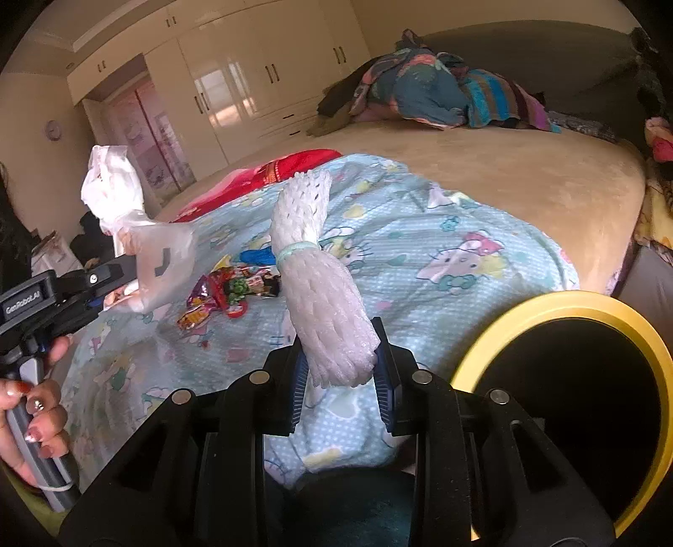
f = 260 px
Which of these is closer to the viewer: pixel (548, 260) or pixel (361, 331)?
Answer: Pixel (361, 331), it seems.
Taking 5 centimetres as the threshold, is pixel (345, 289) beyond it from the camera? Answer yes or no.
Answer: Yes
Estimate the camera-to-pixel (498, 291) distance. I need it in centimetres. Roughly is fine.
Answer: 24 centimetres, roughly.
